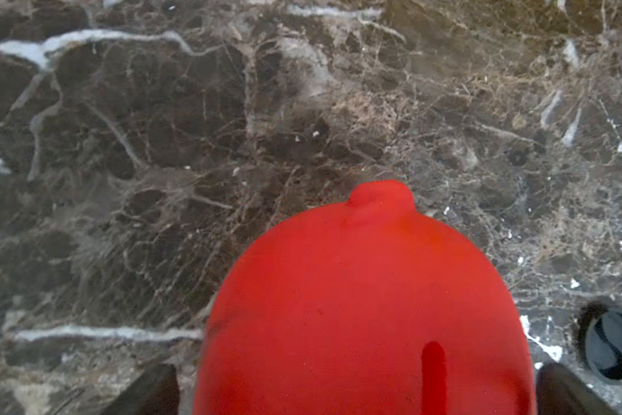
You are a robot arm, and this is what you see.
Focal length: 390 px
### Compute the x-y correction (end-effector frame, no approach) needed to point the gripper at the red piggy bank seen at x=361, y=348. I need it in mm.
Right 2 millimeters / up 14 millimeters.

